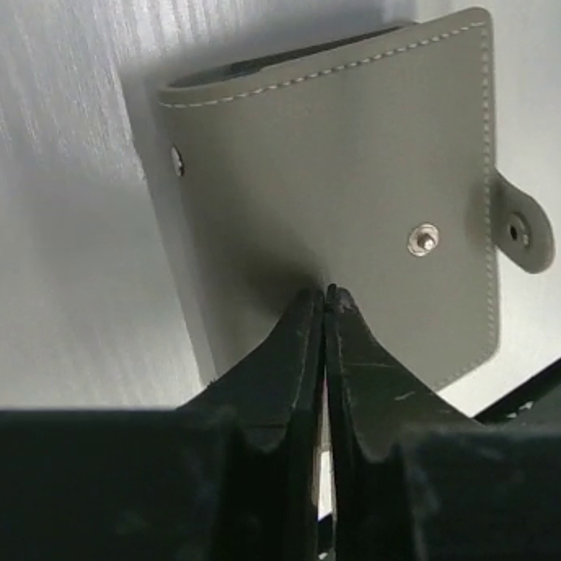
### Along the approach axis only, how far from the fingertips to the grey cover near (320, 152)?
1.9 cm along the approach axis.

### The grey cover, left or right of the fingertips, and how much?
Around 0.1 cm left.

